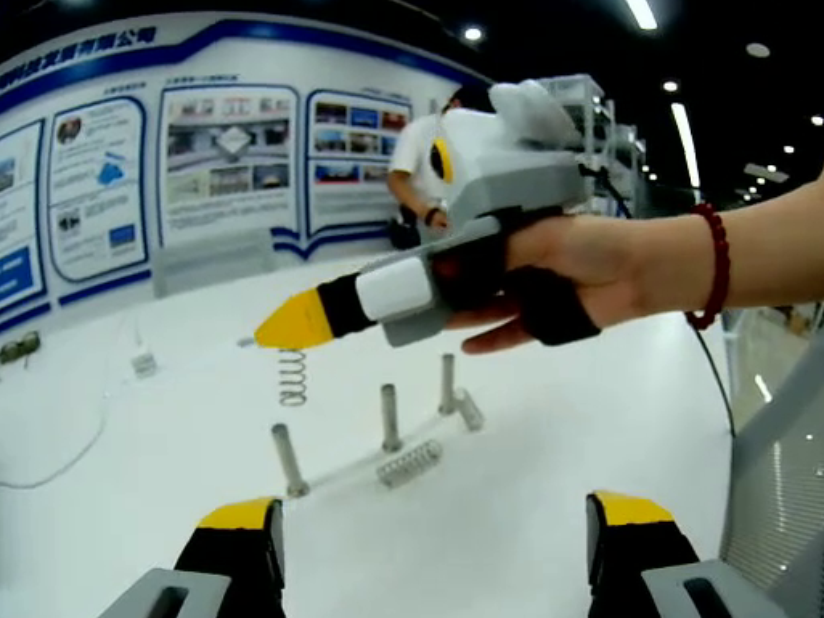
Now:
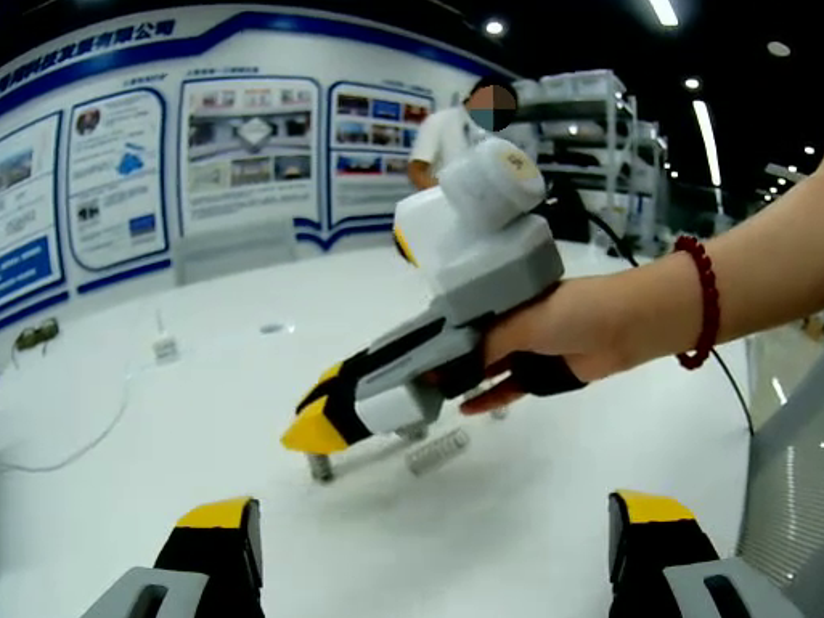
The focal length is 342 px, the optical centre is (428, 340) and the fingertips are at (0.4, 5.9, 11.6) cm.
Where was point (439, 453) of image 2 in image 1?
[412, 464]
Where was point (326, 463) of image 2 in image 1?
[301, 477]
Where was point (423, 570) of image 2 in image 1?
[403, 580]
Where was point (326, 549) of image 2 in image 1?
[305, 562]
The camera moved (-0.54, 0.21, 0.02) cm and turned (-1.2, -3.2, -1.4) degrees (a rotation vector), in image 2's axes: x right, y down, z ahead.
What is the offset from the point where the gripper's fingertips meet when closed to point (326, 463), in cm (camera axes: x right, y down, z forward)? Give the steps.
Match in image 1: (301, 477)
Lens distortion: too large to triangulate
Depth ~ 22.1 cm
Right of the camera ~ -7.1 cm
Down from the camera ~ 8.6 cm
Offset = (right, down, depth) - fingertips = (-7.1, 8.6, 22.1) - (0.4, 5.9, 11.6) = (-7.5, 2.7, 10.5) cm
Would closing now pinch that exact spot? no
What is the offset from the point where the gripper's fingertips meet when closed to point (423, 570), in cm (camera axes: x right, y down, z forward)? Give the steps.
Match in image 1: (403, 580)
Lens distortion: too large to triangulate
Depth ~ 15.9 cm
Right of the camera ~ -0.3 cm
Down from the camera ~ 12.8 cm
Offset = (right, down, depth) - fingertips = (-0.3, 12.8, 15.9) - (0.4, 5.9, 11.6) = (-0.7, 6.9, 4.3) cm
Would closing now pinch that exact spot? no
